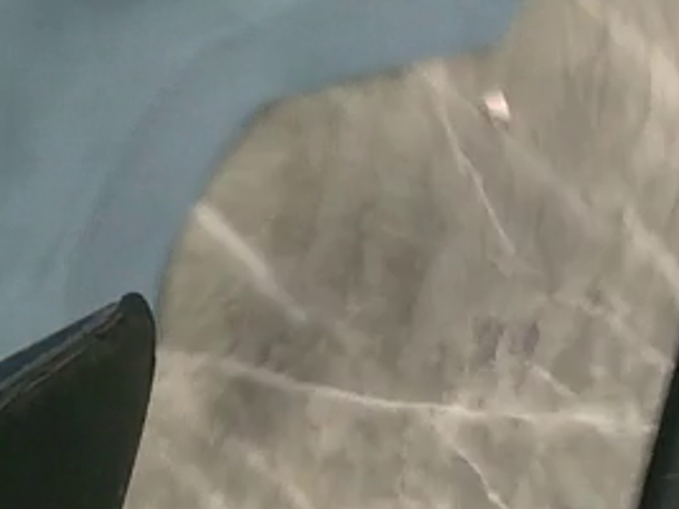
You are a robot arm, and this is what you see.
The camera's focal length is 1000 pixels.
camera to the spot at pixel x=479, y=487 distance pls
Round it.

27 centimeters.

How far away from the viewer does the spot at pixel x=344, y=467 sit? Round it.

27 centimeters.

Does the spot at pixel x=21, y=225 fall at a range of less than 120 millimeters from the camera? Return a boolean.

False

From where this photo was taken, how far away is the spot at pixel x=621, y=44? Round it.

29 centimeters.

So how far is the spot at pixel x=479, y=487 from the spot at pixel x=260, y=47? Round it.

13 centimeters.

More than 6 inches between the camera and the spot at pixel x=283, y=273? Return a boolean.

True

